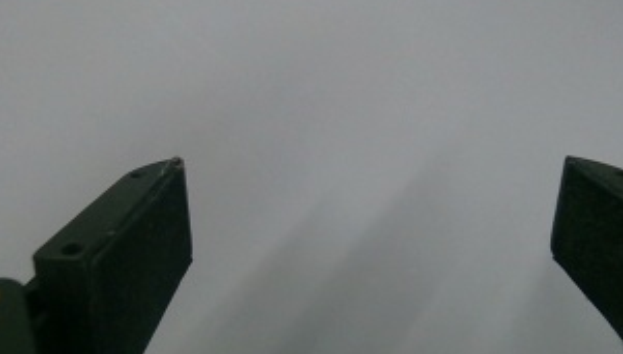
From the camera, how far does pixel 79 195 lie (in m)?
0.154

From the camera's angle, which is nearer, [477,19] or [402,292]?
[402,292]

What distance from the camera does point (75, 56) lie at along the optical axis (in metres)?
0.183

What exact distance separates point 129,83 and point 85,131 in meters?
0.024

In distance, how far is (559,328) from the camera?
125mm

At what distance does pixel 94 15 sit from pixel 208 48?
5.7 cm

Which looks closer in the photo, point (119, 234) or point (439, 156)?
point (119, 234)

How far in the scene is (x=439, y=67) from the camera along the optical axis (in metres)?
0.167

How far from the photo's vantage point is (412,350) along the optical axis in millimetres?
125

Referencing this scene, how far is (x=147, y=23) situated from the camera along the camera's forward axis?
7.42 inches

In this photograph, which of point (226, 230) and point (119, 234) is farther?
point (226, 230)

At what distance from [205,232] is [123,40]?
0.314 ft

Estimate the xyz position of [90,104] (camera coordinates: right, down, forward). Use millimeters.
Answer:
(-84, -28, 171)

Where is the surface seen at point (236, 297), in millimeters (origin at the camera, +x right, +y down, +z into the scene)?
(-22, 35, 135)

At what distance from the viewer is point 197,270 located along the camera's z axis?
14.0 cm

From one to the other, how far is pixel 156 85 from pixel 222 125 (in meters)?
0.034

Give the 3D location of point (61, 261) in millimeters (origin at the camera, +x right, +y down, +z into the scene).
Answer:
(-35, 12, 64)

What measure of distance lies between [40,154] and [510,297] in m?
0.164

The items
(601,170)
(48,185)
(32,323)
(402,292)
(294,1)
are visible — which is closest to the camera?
(32,323)

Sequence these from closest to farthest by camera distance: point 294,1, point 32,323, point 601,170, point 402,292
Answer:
point 32,323 → point 601,170 → point 402,292 → point 294,1

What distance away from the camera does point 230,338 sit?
130 mm

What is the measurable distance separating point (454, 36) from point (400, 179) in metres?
0.067

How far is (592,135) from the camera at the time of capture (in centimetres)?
15.0
